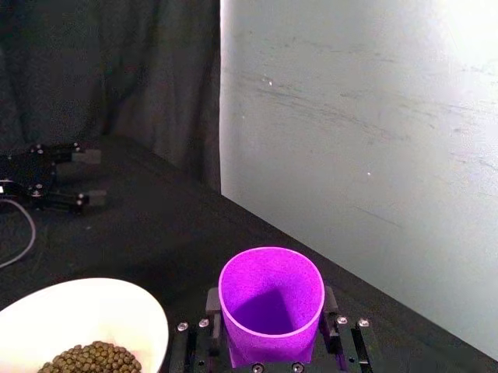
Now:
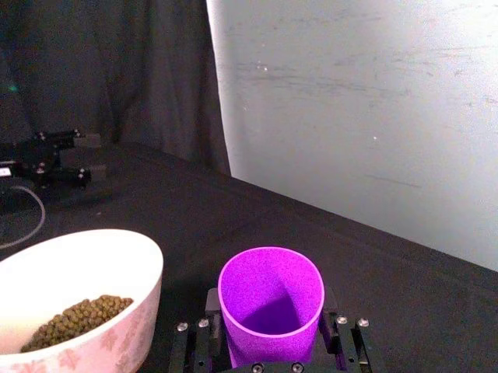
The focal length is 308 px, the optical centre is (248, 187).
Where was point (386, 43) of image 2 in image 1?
[394, 86]
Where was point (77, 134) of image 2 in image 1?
[76, 148]
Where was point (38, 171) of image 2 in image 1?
[35, 194]
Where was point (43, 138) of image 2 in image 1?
[40, 152]
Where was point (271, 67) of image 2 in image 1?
[276, 82]
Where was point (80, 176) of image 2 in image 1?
[79, 202]
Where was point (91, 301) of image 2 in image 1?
[83, 347]
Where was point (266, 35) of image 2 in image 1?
[276, 50]
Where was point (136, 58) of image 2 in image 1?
[139, 51]
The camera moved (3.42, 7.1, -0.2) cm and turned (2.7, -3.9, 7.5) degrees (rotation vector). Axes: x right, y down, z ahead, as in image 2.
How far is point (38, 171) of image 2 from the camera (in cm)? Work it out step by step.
In image 1: (35, 194)
Lens distortion: small
Without the rotation = (35, 194) rotated by (-2.7, 3.9, -7.5) degrees = (67, 233)
Shift in y = 233 − 171 = 62 px
Pixels from centre = 233 − 187 = 46 px
Depth = (focal length × move down − pixels from centre × move ahead) / shift = (308 × 7.1 − 46 × (-0.2)) / 62 = (2186.8 − (-9.2)) / 62 = 2196 / 62 = 35.4 cm
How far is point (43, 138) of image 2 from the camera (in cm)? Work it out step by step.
In image 1: (40, 152)
Lens distortion: small
Without the rotation = (40, 152) rotated by (-2.7, 3.9, -7.5) degrees = (68, 193)
Shift in y = 193 − 138 = 55 px
Pixels from centre = 193 − 187 = 6 px
Depth = (focal length × move down − pixels from centre × move ahead) / shift = (308 × 7.1 − 6 × (-0.2)) / 55 = (2186.8 − (-1.2)) / 55 = 2188 / 55 = 39.8 cm
